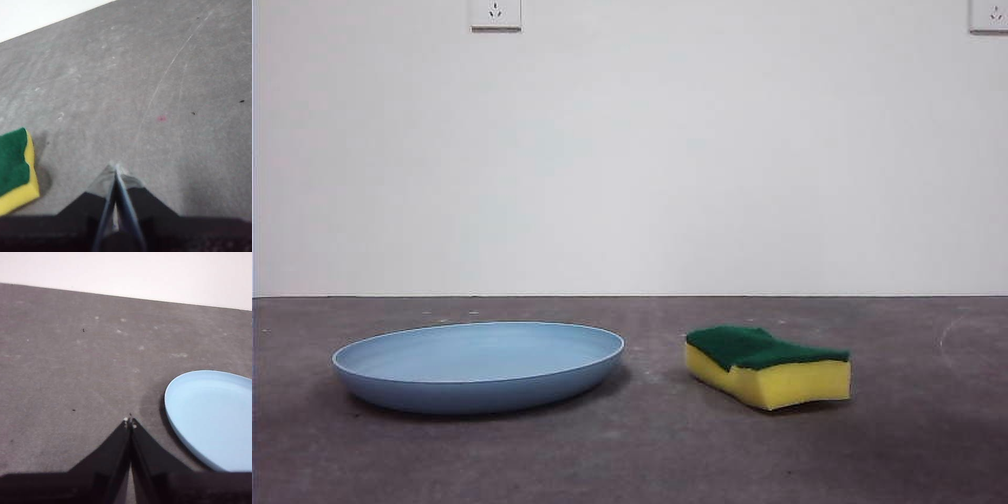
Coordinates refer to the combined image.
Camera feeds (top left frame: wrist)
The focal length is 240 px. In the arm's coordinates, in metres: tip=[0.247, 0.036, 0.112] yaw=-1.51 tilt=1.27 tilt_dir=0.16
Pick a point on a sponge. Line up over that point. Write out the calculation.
Sponge: pixel (7, 172)
Going straight down, the gripper lands at: (153, 248)
Gap right in the image ≈ -0.146 m
Gap up in the image ≈ 0.085 m
Image right, in the arm's axes = (cos(yaw), sin(yaw)) = (cos(-1.51), sin(-1.51)) = (0.061, -0.998)
Image up, in the arm's axes = (-sin(yaw), cos(yaw)) = (0.998, 0.061)
Move = gap right × image right + gap up × image up = -0.146 × (0.061, -0.998) + 0.085 × (0.998, 0.061) = (0.076, 0.151) m
New position = tip + move = (0.247, 0.036) + (0.076, 0.151) = (0.323, 0.187) m
Length of the move = √(0.076² + 0.151²) = 0.169 m
Lined up before the move (within 0.02 m)? 0.169 ≥ 0.02, so no
